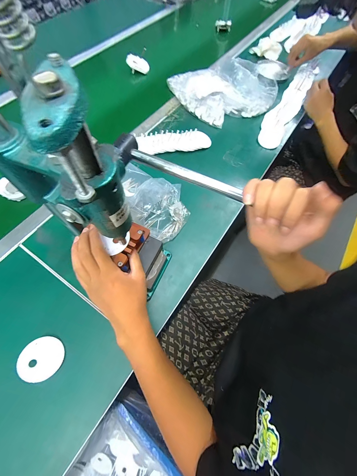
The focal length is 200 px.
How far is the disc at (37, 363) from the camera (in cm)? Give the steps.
Edge pixels: (17, 360), (64, 360)
Actual size ≈ 7.7 cm
Apparent size = 64 − 17 = 47 px
Depth = focal length × actual size ÷ apparent size = 200 × 7.7 ÷ 47 = 32.8 cm
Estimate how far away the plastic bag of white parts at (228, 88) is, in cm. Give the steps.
Edge pixels: (184, 108), (276, 81)
Actual size ≈ 30.9 cm
Apparent size = √((276 − 184)² + (108 − 81)²) = 96 px
Depth = focal length × actual size ÷ apparent size = 200 × 30.9 ÷ 96 = 64.4 cm
